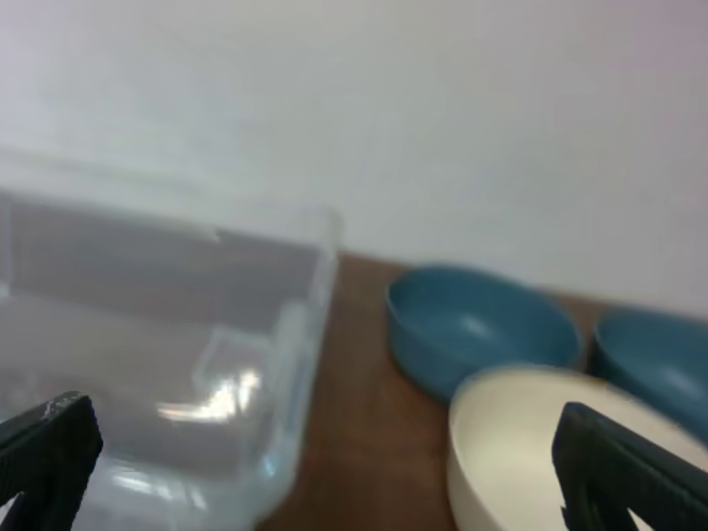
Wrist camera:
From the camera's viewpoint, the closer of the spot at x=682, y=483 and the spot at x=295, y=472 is the spot at x=682, y=483.
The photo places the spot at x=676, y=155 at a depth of 566 mm.
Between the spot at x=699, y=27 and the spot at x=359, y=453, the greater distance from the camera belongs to the spot at x=699, y=27.
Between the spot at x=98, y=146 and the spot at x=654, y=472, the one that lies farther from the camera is the spot at x=98, y=146.
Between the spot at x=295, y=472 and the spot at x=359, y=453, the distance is 49 mm.
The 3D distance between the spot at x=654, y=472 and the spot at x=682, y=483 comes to 4 mm.
